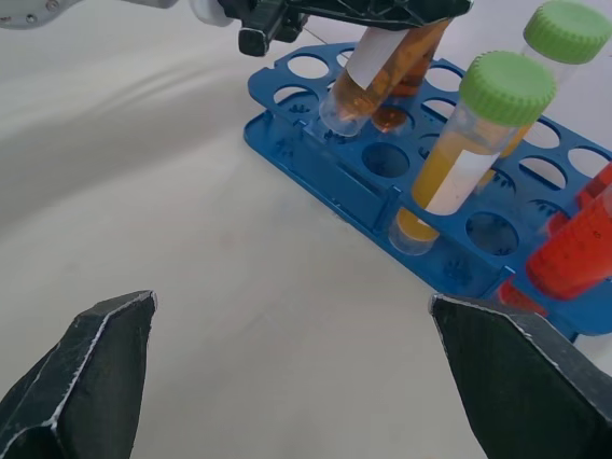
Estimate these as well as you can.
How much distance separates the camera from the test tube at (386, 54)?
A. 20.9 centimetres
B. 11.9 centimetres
A
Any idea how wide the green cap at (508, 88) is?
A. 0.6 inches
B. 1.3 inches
B
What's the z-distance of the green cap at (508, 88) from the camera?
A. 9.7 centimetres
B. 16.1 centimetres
B
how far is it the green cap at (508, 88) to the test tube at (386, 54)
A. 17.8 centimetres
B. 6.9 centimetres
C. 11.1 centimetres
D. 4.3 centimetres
B
